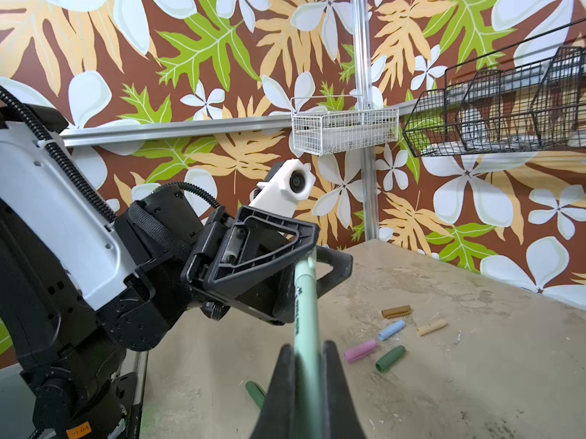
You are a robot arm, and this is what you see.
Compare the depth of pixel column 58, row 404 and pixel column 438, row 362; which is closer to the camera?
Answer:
pixel column 58, row 404
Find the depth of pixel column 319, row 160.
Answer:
78.1 cm
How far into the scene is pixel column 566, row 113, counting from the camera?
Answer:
39.7 cm
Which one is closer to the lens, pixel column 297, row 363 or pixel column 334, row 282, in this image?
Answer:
pixel column 297, row 363
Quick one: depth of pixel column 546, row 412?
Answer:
28.5 cm
